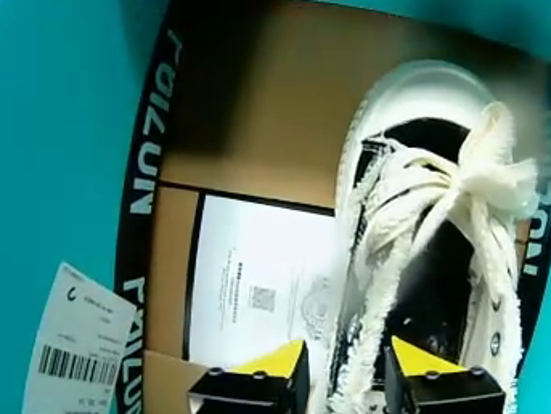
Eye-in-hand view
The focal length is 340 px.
**Question:** Tell me the distance between the paper sheet at (259,281) and point (392,82). Reply in plain English.
**Answer:** The distance of the paper sheet at (259,281) from point (392,82) is about 13.8 centimetres.

**Question:** camera to the paper sheet at (259,281) distance pls
Reply in plain English.
**Answer:** The camera sees the paper sheet at (259,281) at a depth of 20.6 centimetres.

**Question:** Compute the depth of point (302,84) in camera coordinates. Reply in plain English.
**Answer:** Point (302,84) is at a depth of 20.2 centimetres.

**Question:** Checking: how far is point (330,109) from my camera right now? Reply in plain English.
**Answer:** Point (330,109) appears at a camera distance of 20.0 centimetres.

**Question:** Work out how far point (392,82) is from the camera's viewpoint. Reply in plain English.
**Answer:** Seen from the camera, point (392,82) lies at a depth of 15.2 centimetres.

**Question:** What's farther from the viewpoint: point (76,154) or point (267,349)? Reply in plain English.
**Answer:** Looking at point (76,154) and point (267,349), the one further back is point (267,349).

**Question:** Now find how far point (235,310) is from point (130,249). Reply in plain English.
**Answer:** The direct distance between point (130,249) and point (235,310) works out to 7.6 centimetres.

**Question:** How far do you reckon point (267,349) is from point (330,109)? Reply in plain English.
**Answer:** Going straight from point (267,349) to point (330,109) covers 15.6 centimetres.

